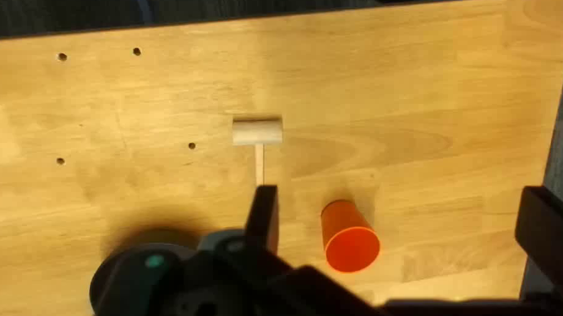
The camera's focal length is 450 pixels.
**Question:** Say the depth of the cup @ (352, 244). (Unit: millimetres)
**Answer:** 617 mm

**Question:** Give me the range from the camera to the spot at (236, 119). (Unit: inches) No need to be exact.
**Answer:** 23 in

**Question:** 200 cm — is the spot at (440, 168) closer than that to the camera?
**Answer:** Yes

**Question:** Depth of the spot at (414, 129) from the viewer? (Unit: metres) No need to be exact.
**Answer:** 0.60 m

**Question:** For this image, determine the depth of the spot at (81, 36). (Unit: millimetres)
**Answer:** 518 mm

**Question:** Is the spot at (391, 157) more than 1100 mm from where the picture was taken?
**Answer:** No

